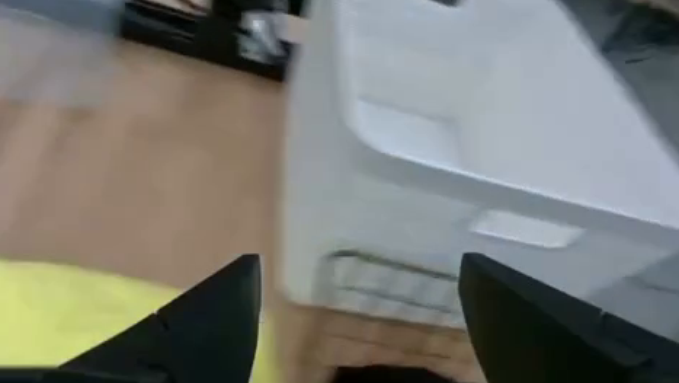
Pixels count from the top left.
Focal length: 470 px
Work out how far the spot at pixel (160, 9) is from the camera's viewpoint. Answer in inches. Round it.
24 inches
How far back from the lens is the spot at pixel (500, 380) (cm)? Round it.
9 centimeters
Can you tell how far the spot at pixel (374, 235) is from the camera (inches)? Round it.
13 inches
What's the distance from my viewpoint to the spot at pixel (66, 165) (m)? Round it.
0.43 meters
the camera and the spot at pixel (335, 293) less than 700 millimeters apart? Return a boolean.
true
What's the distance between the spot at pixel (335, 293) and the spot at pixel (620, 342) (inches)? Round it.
14 inches
